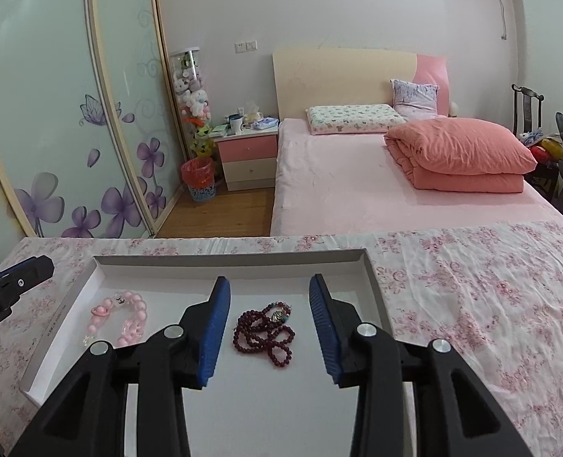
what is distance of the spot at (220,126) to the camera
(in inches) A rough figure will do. 75 in.
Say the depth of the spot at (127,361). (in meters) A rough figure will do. 0.06 m.
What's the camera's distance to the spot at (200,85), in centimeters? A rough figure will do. 169 cm.
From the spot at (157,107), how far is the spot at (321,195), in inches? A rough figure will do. 59 in.
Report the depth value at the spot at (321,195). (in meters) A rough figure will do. 1.00 m.
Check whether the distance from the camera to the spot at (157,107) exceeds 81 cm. Yes.
